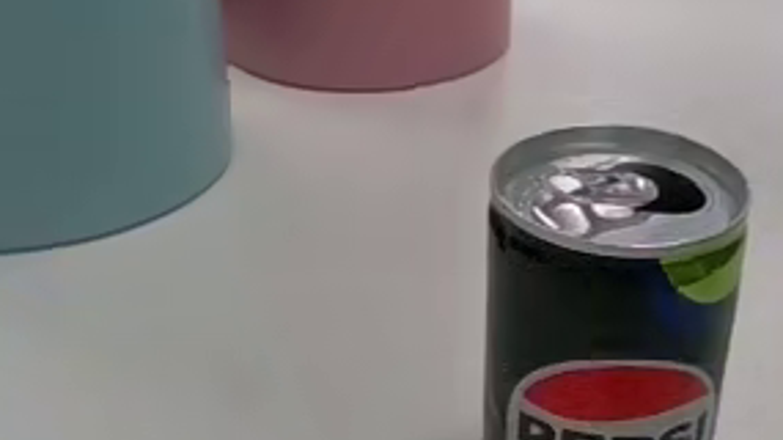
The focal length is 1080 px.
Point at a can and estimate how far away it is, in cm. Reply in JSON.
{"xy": [614, 292], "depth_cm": 19.9}
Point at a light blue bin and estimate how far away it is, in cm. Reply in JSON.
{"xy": [53, 17], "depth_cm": 33.7}
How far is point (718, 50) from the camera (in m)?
0.57
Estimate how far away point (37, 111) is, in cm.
34.9
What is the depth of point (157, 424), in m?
0.30
